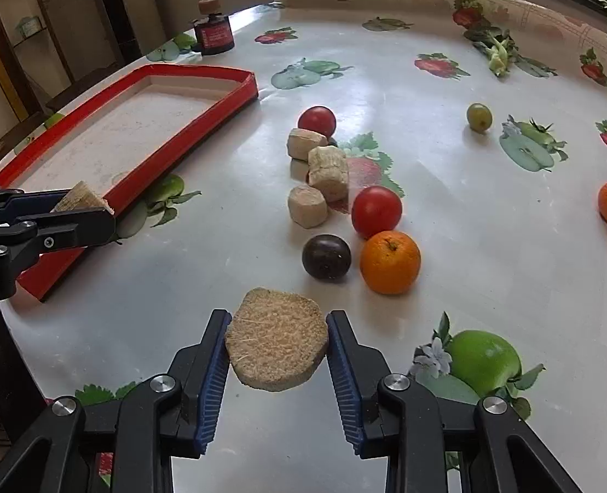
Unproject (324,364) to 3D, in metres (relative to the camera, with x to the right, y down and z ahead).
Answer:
(0.012, 0.061, 0.168)

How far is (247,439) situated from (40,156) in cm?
38.4

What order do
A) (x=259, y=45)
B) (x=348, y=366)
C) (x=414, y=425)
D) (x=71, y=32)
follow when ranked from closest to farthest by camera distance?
(x=414, y=425)
(x=348, y=366)
(x=259, y=45)
(x=71, y=32)

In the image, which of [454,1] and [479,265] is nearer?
[479,265]

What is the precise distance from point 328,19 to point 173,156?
0.453m

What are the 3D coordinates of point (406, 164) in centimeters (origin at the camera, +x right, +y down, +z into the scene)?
(8.3, -6.4, 25.5)

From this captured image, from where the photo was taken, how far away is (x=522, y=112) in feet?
0.985

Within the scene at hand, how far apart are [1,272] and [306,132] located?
0.224m

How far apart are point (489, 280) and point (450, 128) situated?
0.163m

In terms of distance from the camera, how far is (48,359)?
0.170m

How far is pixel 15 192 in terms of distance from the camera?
0.444ft

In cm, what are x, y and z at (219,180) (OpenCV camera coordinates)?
(-6.7, -5.3, 26.1)

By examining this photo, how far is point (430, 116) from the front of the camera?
0.972 ft

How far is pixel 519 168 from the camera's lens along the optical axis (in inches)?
9.69

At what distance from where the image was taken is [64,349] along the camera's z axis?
175mm

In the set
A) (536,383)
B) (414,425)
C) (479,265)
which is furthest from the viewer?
(479,265)

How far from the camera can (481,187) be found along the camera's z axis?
235 millimetres

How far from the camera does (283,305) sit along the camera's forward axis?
0.110 metres

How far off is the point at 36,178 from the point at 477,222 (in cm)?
44.0

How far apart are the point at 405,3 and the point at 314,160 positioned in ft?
1.711

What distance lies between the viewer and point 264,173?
261mm

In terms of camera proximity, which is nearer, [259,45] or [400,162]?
[400,162]

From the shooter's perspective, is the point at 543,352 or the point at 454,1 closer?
the point at 543,352
